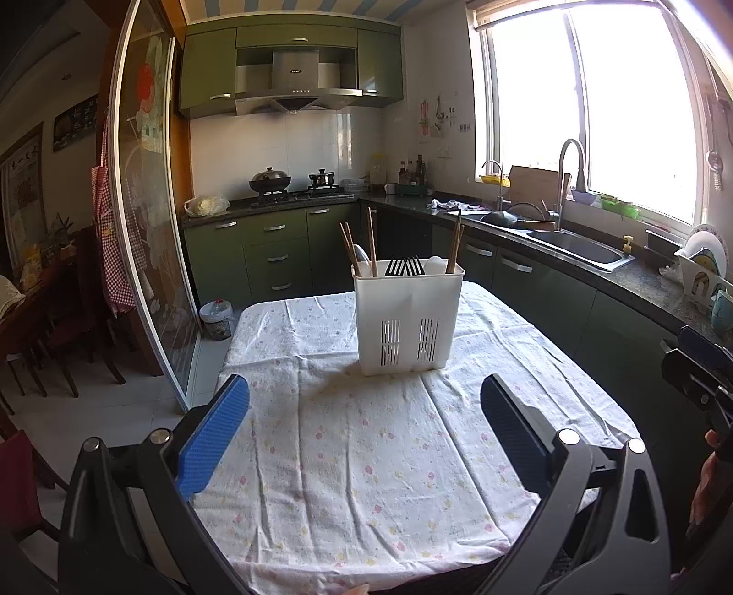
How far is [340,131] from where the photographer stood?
7.098 ft

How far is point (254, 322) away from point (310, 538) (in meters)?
0.44

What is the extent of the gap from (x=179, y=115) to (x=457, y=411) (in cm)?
241.6

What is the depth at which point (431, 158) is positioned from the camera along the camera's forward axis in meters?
1.89

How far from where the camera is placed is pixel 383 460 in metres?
0.28

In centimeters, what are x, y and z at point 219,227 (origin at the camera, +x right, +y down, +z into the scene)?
(-95.2, -48.0, 164.4)

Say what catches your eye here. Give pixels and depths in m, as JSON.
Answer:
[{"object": "utensil holder", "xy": [408, 316], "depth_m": 0.362}]

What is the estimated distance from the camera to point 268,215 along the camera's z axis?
5.747ft

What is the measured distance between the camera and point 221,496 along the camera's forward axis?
218mm

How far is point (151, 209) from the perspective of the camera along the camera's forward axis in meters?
1.07

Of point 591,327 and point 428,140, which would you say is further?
point 428,140

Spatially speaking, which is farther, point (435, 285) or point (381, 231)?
point (381, 231)

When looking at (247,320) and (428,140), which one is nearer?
(247,320)

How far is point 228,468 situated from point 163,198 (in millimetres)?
1604

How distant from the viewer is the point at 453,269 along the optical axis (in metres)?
0.37

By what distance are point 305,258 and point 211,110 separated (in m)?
1.42

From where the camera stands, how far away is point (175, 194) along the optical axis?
1456 mm

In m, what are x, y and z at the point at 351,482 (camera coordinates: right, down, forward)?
(-0.013, 0.191, 0.250)
